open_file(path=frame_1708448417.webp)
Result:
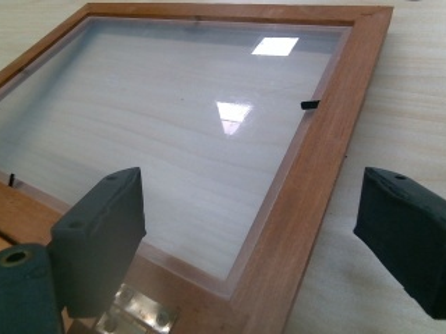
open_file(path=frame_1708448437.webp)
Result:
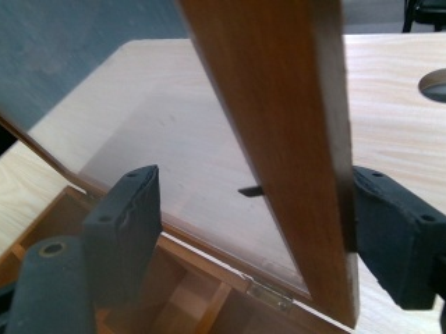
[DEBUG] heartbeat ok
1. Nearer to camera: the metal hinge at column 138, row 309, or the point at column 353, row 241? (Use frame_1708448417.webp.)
Looks like the metal hinge at column 138, row 309.
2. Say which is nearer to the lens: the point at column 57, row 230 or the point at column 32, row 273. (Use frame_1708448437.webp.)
Pretty sure it's the point at column 32, row 273.
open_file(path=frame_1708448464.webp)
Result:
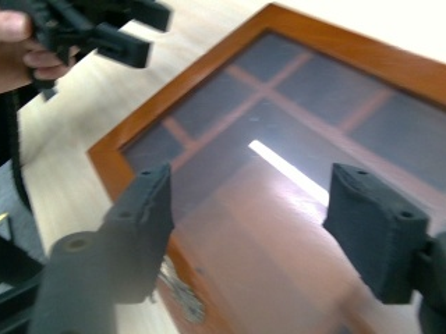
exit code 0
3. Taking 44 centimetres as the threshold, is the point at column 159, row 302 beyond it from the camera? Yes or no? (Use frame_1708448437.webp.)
No.
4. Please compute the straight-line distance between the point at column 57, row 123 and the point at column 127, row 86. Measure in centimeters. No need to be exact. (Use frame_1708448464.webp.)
My estimate is 11 centimetres.
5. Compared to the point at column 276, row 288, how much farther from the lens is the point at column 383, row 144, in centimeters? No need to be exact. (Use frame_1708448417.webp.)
Approximately 7 centimetres.
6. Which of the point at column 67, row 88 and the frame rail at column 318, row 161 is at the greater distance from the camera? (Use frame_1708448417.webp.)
The point at column 67, row 88 is farther.
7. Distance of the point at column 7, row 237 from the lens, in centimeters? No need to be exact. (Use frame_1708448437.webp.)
Approximately 35 centimetres.
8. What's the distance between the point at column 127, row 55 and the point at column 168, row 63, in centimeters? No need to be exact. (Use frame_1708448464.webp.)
The distance is about 14 centimetres.
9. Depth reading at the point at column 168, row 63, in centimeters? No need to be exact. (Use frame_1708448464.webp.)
The camera is 37 centimetres from the point at column 168, row 63.
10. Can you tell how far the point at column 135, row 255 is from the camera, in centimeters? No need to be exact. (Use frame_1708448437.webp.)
7 centimetres or so.
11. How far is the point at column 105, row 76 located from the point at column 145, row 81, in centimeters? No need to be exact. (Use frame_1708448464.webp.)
The distance is about 8 centimetres.
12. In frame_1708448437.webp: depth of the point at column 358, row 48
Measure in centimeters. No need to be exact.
Roughly 34 centimetres.
